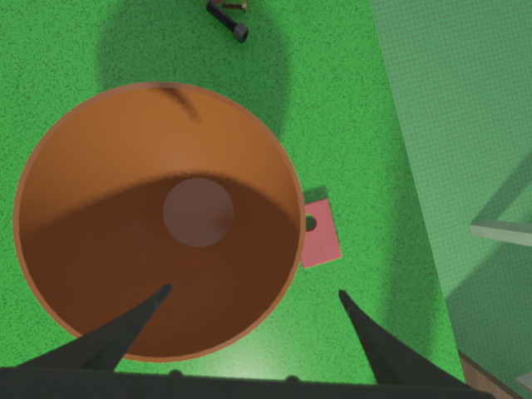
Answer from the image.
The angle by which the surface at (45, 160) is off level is 84 deg.
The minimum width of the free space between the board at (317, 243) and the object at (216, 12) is 216 millimetres.
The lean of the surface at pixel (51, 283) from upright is 6 deg.
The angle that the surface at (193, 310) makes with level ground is 63 deg.
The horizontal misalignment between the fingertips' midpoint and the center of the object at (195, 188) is 75 millimetres.
